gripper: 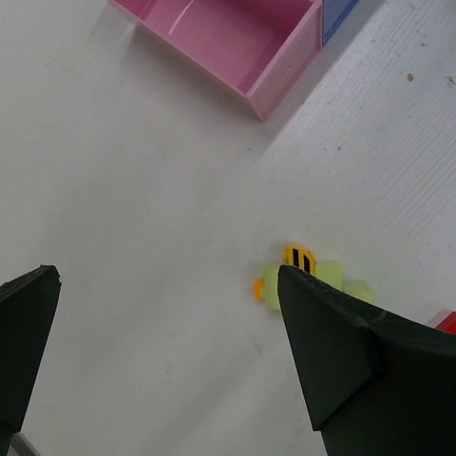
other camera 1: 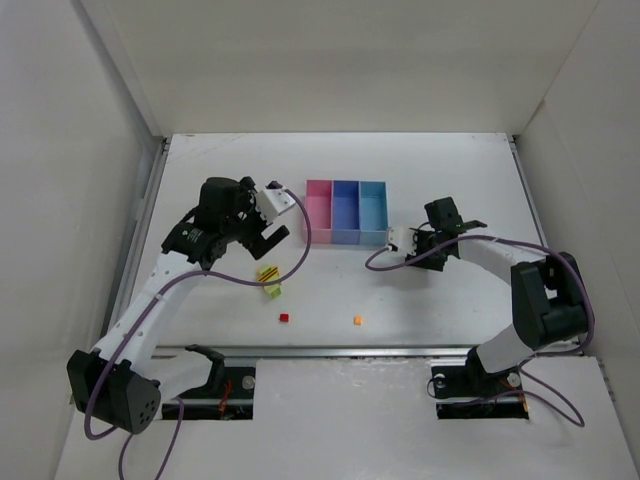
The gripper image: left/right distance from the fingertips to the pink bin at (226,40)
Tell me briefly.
For the pink bin at (226,40): 4.8 cm to the right.
